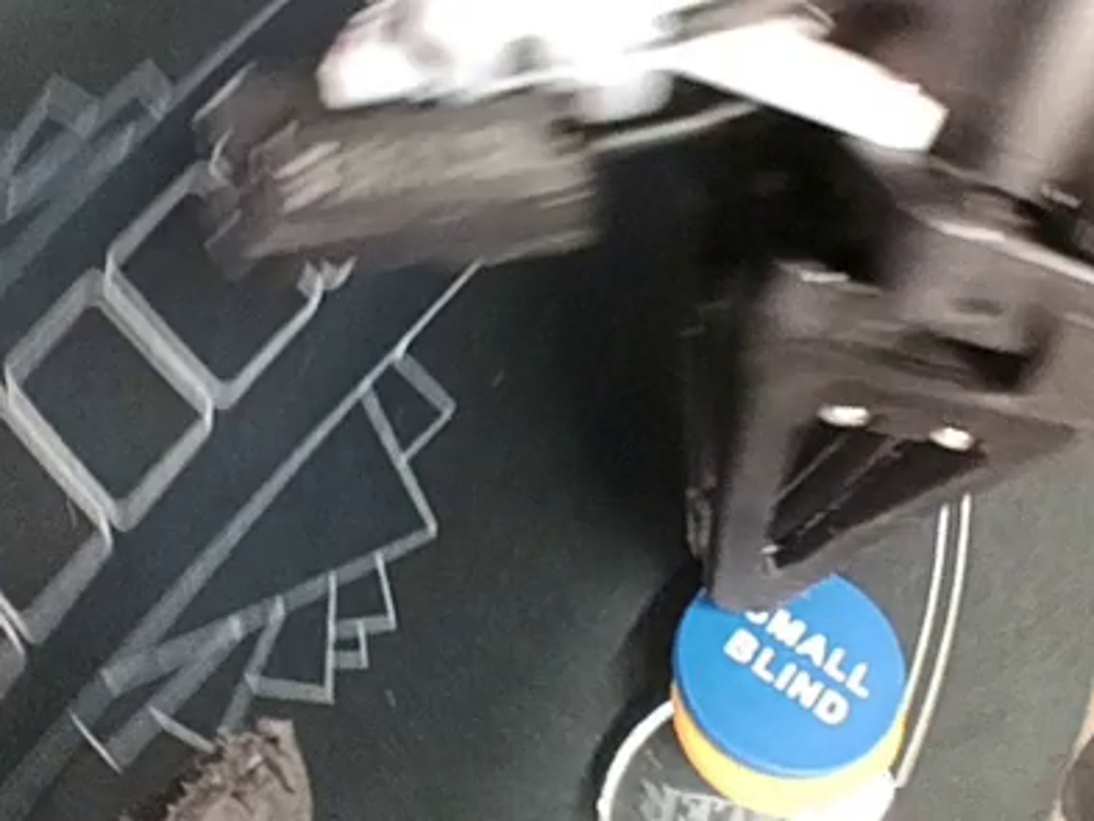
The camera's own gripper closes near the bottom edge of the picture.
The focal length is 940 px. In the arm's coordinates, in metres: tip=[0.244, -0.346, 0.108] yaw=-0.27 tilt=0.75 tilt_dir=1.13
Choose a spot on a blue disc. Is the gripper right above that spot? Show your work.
Blue disc: at (791, 688)
Going straight down, the gripper lands at: (620, 702)
Error right in the image: about 0.033 m
Error up in the image: about 0.004 m
Image right, in the arm's axes = (cos(yaw), sin(yaw)) = (cos(-0.27), sin(-0.27)) = (0.964, -0.267)
Image up, in the arm's axes = (-sin(yaw), cos(yaw)) = (0.267, 0.964)
Move = error right * image right + error up * image up = 0.033 * (0.964, -0.267) + 0.004 * (0.267, 0.964) = (0.033, -0.005) m
Goal = tip + move = (0.244, -0.346) + (0.033, -0.005) = (0.277, -0.351) m
Length of the move = sqrt(0.033^2 + (-0.005)^2) = 0.033 m
Lined up (within 0.02 m)? 0.033 >= 0.02, so no
